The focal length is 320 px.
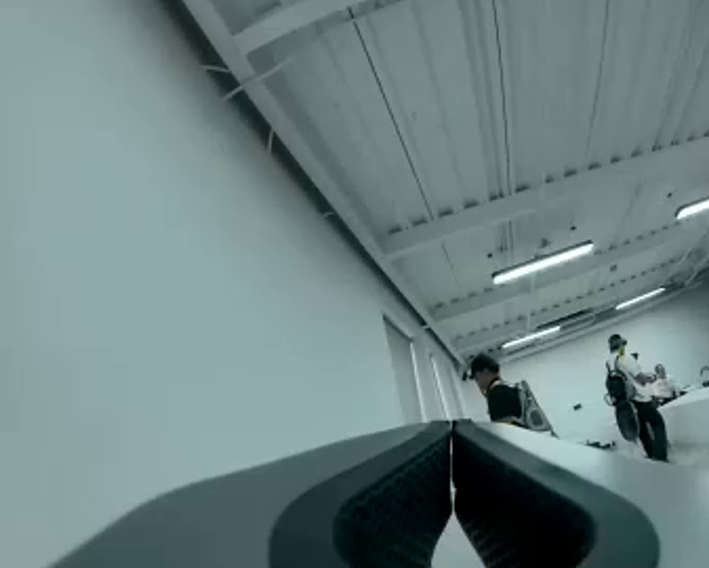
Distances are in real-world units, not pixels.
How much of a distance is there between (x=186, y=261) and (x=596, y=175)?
9.861 feet

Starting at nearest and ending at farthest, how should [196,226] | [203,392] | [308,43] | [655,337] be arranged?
[203,392]
[196,226]
[308,43]
[655,337]

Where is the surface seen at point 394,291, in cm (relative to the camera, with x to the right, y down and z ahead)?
(45.2, 8.7, 366.5)

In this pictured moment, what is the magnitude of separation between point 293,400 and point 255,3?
70.06 inches

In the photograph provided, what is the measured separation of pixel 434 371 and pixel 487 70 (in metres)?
4.093

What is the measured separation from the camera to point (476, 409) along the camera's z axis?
5.215 m

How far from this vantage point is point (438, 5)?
1.230 m

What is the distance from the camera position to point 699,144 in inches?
68.60

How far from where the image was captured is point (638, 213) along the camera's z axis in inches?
110.25

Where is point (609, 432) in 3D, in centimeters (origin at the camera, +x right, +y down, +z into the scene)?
(430.9, 280.1, 418.7)

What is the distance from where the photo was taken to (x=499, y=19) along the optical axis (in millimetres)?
1257

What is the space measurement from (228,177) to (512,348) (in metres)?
5.495

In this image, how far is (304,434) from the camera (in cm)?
126.8

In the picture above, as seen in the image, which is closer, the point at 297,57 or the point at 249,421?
the point at 249,421

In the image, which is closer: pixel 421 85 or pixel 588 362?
pixel 421 85

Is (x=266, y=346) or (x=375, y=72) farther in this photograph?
(x=375, y=72)

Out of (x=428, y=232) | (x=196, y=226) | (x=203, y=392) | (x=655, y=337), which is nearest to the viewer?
(x=203, y=392)

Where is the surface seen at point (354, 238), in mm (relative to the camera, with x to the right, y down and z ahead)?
(-7, -401, 2854)

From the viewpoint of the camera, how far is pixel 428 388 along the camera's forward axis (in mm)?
4218

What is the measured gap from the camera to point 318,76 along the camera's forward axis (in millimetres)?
1587

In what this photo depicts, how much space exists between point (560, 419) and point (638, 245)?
10.902 ft

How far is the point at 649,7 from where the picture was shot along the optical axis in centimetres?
96.4

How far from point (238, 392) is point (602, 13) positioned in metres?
2.600
